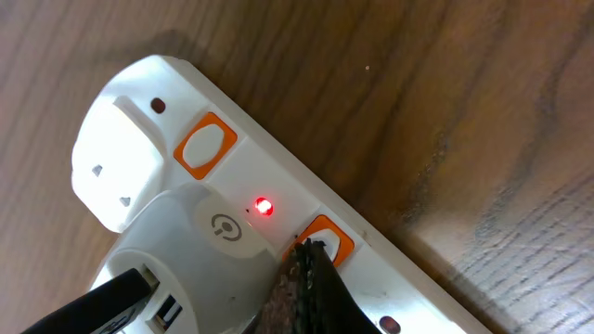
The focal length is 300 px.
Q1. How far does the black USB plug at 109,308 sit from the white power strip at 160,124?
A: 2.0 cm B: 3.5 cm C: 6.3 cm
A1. C

